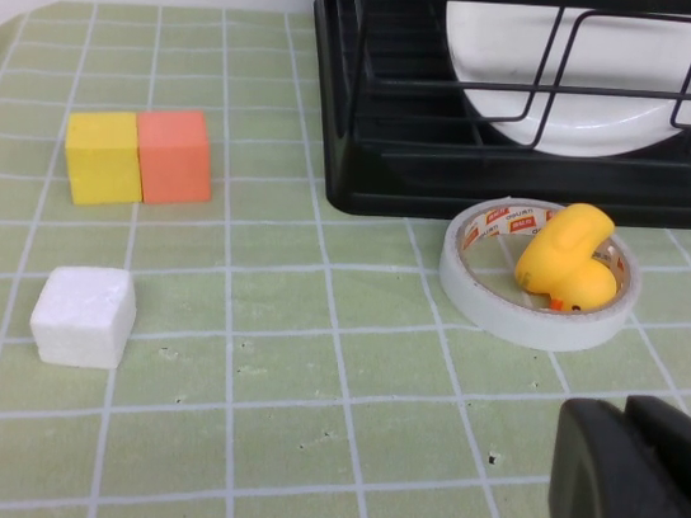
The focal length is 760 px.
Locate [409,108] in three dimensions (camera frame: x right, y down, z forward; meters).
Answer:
(0.041, -0.097, 0.494)

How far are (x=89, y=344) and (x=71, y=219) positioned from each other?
11.2cm

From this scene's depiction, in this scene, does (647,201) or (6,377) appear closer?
(6,377)

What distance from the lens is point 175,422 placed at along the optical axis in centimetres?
31.9

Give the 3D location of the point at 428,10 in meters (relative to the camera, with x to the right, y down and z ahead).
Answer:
(0.067, -0.202, 0.631)

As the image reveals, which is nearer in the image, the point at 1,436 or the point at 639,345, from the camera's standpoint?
the point at 1,436

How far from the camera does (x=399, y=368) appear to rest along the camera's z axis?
1.163 feet

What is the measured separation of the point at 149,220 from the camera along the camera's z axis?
420 mm

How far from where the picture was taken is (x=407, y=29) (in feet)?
1.973

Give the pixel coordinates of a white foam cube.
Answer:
[83,314]

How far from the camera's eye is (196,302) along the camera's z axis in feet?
1.227

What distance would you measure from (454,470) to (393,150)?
184 millimetres

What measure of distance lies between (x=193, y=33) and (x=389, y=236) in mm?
286

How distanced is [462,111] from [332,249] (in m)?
0.142

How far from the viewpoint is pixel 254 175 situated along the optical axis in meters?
0.464

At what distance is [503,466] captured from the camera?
319mm

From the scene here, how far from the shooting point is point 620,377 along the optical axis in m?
0.364

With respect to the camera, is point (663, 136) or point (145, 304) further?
point (663, 136)
